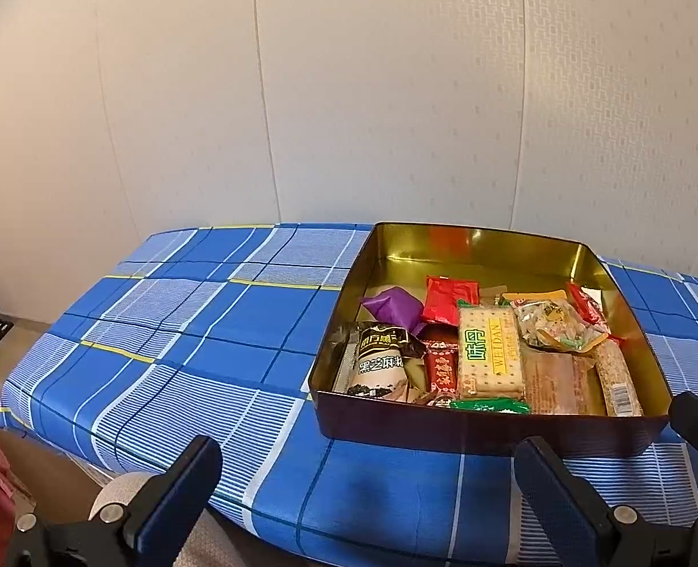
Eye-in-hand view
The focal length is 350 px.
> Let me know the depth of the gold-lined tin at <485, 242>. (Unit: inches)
16.4
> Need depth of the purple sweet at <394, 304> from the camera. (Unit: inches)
12.8
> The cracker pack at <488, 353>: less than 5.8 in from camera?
Nope
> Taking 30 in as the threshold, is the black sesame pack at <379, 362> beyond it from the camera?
Nope
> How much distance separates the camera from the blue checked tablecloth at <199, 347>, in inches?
13.4
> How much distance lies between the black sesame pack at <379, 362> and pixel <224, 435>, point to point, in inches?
5.3
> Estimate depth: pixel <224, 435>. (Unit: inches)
9.5
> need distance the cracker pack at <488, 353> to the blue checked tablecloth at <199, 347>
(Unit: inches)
11.0
